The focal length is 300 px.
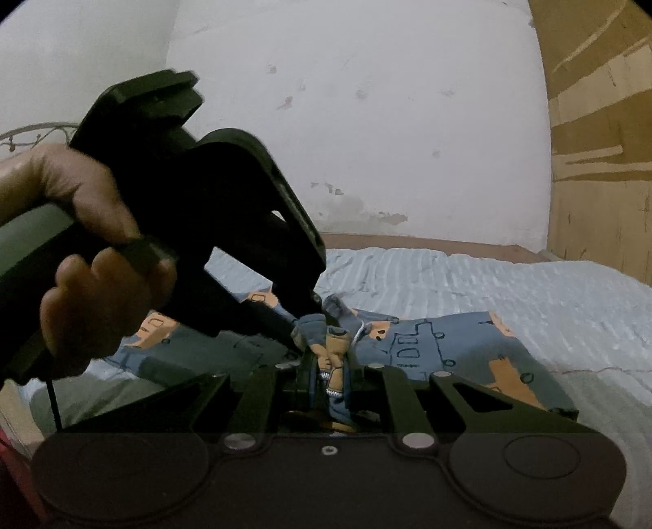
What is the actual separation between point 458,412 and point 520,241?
1481 mm

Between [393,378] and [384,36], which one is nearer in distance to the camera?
[393,378]

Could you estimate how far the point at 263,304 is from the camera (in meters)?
0.195

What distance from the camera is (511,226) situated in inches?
48.86

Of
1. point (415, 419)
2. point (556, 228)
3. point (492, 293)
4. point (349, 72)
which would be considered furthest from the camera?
point (349, 72)

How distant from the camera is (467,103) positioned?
1.154 meters

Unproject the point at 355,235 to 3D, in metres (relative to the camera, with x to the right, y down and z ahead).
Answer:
(0.114, -0.204, 1.370)

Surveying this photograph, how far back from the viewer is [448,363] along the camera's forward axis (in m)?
0.196

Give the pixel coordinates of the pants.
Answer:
(469, 358)

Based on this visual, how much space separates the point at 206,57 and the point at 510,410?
6.973 ft

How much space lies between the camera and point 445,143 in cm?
123.9

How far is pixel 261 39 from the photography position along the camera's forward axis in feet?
4.276

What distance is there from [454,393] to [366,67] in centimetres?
158.9

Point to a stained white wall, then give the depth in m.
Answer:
(367, 122), 1.308 m

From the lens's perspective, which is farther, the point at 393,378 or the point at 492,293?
the point at 492,293

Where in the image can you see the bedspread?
(530, 293)

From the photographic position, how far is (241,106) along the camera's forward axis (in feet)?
4.715

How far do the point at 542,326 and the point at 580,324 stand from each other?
6.6 cm

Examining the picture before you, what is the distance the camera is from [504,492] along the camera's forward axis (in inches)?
1.40

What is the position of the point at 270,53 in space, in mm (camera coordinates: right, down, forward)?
(-334, -1263, 1317)
